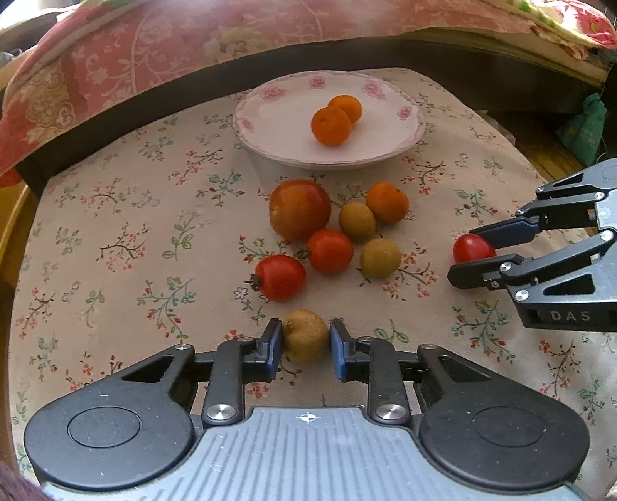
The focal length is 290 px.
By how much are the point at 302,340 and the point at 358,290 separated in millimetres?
60

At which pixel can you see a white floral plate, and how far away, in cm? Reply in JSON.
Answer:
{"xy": [278, 116], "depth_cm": 27.9}

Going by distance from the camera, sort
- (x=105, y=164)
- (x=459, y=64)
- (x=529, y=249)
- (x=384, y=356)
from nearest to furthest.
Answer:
(x=384, y=356), (x=529, y=249), (x=105, y=164), (x=459, y=64)

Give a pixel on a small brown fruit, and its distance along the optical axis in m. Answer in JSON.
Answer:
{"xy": [305, 334], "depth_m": 0.143}

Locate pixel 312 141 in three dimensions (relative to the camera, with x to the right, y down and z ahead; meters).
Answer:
(0.005, -0.112, 0.257)

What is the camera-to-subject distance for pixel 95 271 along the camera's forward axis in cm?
19.8

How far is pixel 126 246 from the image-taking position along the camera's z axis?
8.27 inches

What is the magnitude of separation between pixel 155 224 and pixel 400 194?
198mm

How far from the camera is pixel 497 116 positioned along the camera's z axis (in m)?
0.648

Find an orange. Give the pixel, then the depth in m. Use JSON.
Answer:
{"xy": [386, 201], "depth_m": 0.194}

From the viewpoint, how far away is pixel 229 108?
0.317 m

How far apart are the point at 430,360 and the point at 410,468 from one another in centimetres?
5.3

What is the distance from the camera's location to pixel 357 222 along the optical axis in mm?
193

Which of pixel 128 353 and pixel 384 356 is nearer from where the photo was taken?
pixel 384 356

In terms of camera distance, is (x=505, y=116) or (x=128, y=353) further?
(x=505, y=116)

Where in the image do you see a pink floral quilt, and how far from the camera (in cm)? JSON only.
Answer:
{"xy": [154, 46], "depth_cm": 24.1}

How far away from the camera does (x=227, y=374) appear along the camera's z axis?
0.263ft

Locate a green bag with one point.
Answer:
(584, 127)

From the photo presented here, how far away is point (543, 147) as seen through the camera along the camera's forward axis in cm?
74.8

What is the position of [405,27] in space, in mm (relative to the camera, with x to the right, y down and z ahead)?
(147, -350, 308)

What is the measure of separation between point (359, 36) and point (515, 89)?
47.5 cm

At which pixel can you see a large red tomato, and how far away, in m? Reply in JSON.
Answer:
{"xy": [300, 208], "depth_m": 0.183}

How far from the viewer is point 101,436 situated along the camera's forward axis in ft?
0.131
